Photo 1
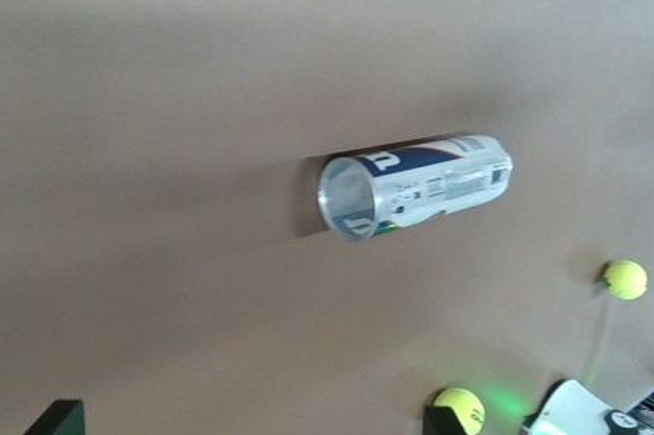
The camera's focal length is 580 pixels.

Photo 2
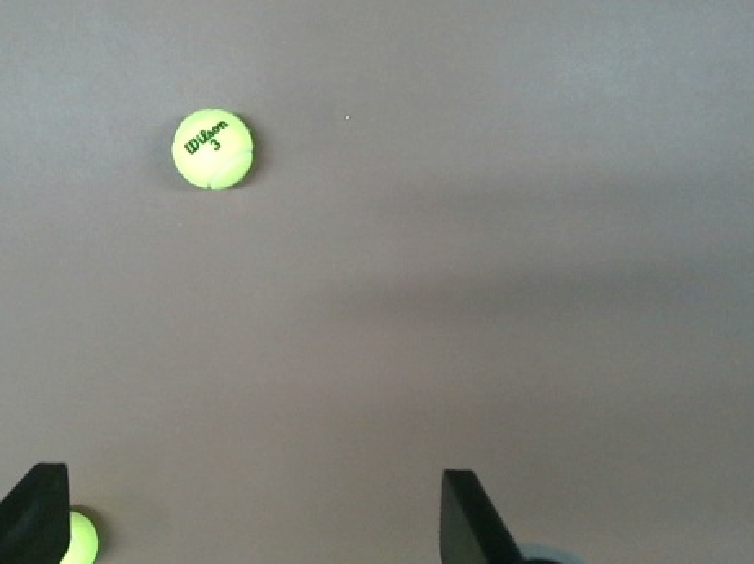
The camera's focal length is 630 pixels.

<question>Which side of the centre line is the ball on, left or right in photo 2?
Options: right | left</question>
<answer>left</answer>
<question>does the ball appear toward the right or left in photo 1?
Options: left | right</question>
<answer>right</answer>
